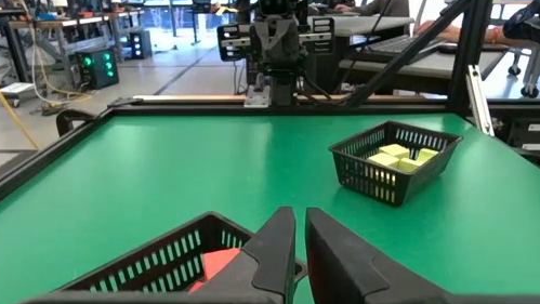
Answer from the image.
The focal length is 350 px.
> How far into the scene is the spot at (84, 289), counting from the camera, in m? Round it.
Approx. 0.24 m
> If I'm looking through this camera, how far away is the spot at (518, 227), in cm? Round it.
Approx. 37 cm
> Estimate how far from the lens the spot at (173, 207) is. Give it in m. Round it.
Approx. 0.42 m
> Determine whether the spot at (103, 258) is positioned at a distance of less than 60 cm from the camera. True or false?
True
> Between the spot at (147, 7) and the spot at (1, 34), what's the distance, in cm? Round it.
Approx. 184 cm
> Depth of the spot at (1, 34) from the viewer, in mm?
Approx. 3908 mm
